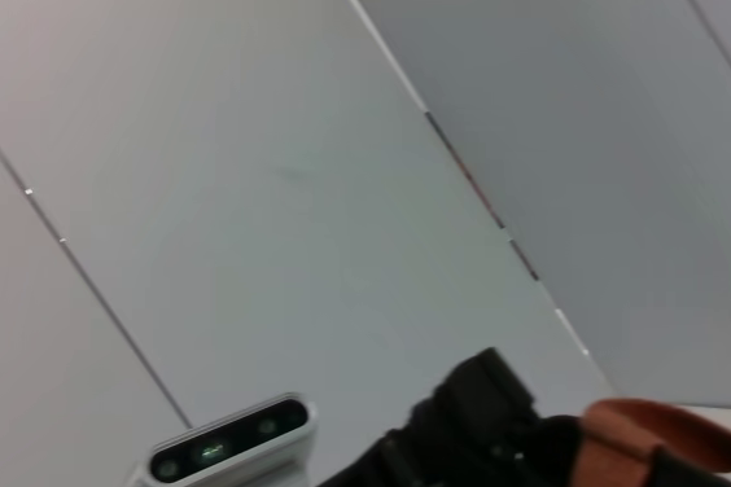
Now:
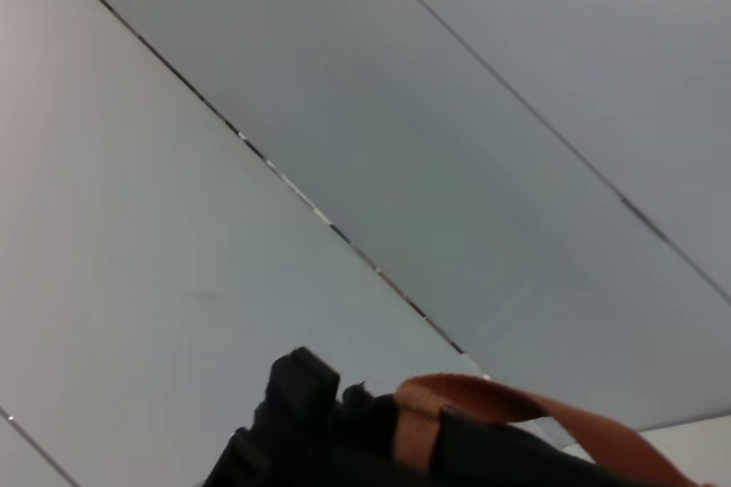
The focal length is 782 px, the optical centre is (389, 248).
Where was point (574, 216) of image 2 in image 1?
[721, 167]
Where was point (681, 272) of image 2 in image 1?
out of view
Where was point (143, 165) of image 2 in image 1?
[246, 18]
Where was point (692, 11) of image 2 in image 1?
out of view
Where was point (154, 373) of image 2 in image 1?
[225, 240]
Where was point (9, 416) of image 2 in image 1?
[76, 254]
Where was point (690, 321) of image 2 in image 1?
out of view
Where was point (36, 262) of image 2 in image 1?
[124, 101]
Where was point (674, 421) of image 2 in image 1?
out of view
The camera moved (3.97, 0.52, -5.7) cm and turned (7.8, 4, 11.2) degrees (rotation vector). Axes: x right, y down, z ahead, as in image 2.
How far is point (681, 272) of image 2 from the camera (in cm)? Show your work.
In image 1: out of view, so can't triangulate
Depth: about 62.8 cm
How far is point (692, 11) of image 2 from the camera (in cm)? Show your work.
In image 1: out of view, so can't triangulate
Depth: about 48.1 cm
